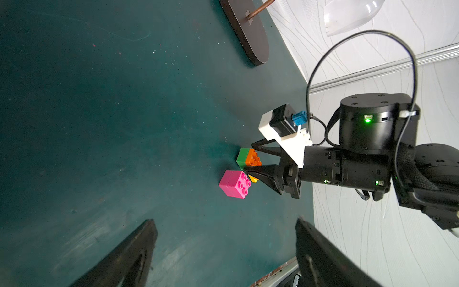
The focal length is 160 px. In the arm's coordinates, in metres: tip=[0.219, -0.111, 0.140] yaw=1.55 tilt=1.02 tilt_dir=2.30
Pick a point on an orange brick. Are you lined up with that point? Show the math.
Orange brick: pixel (253, 158)
Where the gripper would land if lowered straight down: (138, 199)
Offset right in the image ≈ 0.186 m
Offset up in the image ≈ 0.047 m
Image right, in the arm's axes = (cos(yaw), sin(yaw)) = (cos(1.55), sin(1.55)) = (0.021, 1.000)
Image up, in the arm's axes = (-sin(yaw), cos(yaw)) = (-1.000, 0.021)
Move = offset right × image right + offset up × image up = 0.186 × (0.021, 1.000) + 0.047 × (-1.000, 0.021) = (-0.043, 0.187) m
Goal = tip + move = (0.219, -0.111) + (-0.043, 0.187) = (0.176, 0.076) m
Length of the move = √((-0.043)² + 0.187²) = 0.192 m
Lined up (within 0.02 m)? 0.192 ≥ 0.02, so no
